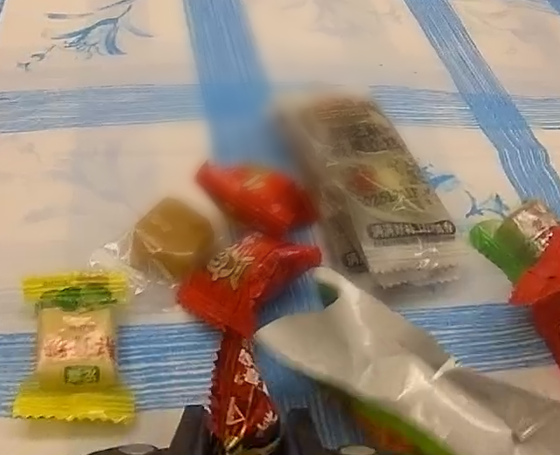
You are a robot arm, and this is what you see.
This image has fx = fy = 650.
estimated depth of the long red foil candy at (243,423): 5.4 inches
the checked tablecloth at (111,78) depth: 10.1 inches
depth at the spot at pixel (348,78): 11.2 inches
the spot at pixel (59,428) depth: 6.5 inches
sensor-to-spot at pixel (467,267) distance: 8.9 inches
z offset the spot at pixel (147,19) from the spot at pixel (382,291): 3.0 inches
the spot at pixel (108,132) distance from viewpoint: 9.3 inches
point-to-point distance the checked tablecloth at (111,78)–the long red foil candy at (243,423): 6.7 inches
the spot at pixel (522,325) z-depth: 8.5 inches
